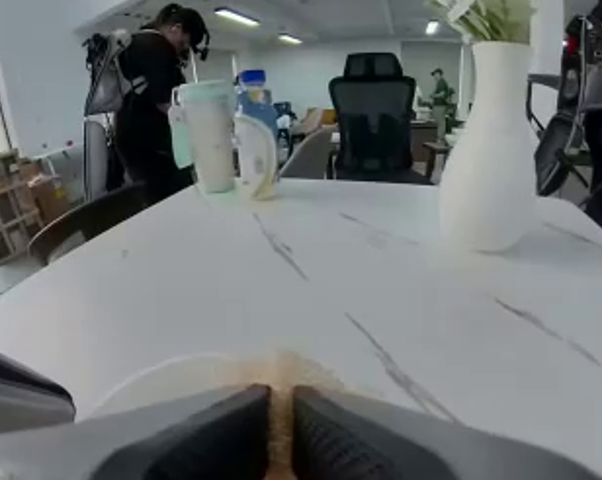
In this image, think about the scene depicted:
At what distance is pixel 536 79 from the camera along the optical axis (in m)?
1.411

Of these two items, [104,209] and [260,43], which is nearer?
[104,209]

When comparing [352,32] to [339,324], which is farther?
[352,32]

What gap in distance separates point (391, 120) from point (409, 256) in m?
1.643

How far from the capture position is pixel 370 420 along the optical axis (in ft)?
0.244

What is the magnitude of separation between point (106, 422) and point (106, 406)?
114 millimetres

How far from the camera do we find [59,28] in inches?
101.31

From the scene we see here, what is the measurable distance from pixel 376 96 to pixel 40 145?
3.730m

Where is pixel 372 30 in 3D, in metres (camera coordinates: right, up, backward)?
(1.254, 3.579, -4.356)

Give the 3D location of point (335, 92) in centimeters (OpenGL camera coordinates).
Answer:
(21.5, 90.1, -168.6)

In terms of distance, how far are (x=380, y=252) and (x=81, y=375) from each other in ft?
0.931

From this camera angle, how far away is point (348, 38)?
4.435 m

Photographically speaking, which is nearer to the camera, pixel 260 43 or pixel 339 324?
pixel 339 324

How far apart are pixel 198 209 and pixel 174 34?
44.99 inches

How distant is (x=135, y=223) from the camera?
410 millimetres

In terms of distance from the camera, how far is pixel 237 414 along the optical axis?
0.274 feet

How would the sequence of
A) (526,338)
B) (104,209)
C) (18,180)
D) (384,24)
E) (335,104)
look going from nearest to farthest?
(526,338) → (104,209) → (335,104) → (18,180) → (384,24)

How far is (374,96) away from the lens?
1661 mm

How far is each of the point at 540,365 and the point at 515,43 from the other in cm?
25.8

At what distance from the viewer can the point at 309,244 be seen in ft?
1.053

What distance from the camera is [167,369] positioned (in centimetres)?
16.5

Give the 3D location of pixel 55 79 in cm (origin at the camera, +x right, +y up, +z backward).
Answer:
(-304.0, 203.8, -271.1)

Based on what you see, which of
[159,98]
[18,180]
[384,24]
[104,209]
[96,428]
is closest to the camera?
[96,428]
